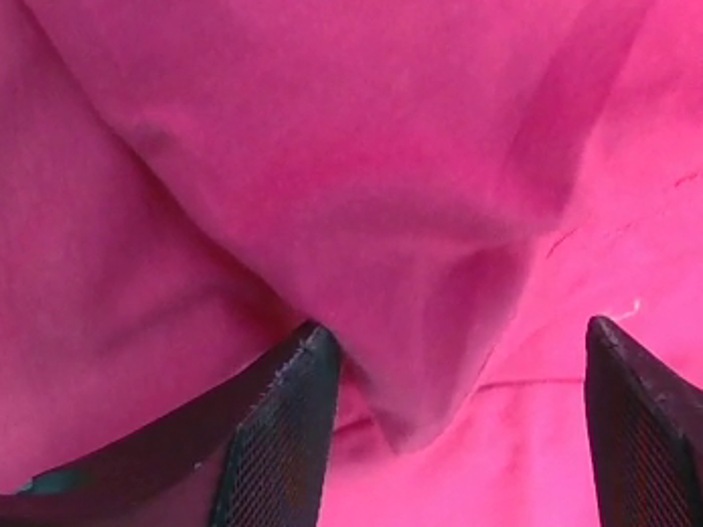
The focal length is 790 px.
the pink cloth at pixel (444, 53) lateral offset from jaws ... 0.003 m left
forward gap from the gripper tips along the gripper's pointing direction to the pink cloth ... 0.043 m
